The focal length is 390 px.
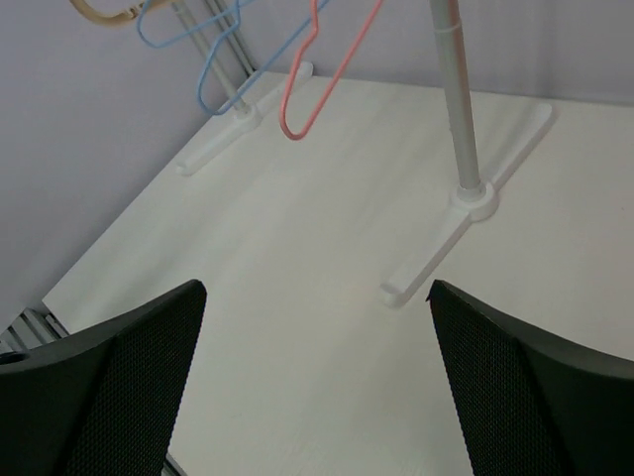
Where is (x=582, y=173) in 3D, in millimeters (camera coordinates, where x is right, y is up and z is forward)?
(337, 87, 494)

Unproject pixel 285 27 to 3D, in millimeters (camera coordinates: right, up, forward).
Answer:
(-75, 446, 804)

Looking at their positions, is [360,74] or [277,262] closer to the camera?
[277,262]

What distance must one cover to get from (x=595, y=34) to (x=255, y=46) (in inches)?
26.96

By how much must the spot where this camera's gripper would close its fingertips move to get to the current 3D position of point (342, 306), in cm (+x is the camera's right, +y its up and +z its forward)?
(2.8, -7.0, 36.1)

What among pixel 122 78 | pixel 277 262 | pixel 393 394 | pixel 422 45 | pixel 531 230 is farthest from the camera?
pixel 122 78

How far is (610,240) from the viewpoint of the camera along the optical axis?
43.3 cm

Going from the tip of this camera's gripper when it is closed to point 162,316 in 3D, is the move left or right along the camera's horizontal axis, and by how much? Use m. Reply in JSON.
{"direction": "left", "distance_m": 0.045}

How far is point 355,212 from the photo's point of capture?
594 millimetres

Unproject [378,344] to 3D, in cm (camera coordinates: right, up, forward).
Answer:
(6.8, -12.4, 46.3)

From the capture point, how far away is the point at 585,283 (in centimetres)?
41.7

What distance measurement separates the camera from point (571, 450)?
0.224 feet

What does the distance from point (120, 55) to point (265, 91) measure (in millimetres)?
303

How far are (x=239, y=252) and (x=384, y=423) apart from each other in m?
0.35

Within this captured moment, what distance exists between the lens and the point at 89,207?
79.4 centimetres

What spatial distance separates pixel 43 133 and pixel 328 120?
1.711 feet

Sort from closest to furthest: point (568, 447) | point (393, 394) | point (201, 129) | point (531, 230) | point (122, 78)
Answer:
point (568, 447), point (393, 394), point (531, 230), point (122, 78), point (201, 129)

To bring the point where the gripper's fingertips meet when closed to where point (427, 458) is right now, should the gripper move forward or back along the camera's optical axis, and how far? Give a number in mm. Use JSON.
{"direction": "forward", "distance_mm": 229}

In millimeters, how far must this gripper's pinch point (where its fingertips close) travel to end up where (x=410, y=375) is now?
326

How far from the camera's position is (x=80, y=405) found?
7.5 centimetres

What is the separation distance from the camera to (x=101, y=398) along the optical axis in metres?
0.08

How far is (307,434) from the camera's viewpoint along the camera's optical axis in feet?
1.43

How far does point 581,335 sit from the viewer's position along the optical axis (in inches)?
15.34

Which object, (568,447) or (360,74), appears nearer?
(568,447)

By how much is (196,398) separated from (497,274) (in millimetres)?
417

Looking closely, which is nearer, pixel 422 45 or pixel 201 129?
pixel 422 45

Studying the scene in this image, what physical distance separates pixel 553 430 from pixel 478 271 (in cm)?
42.4
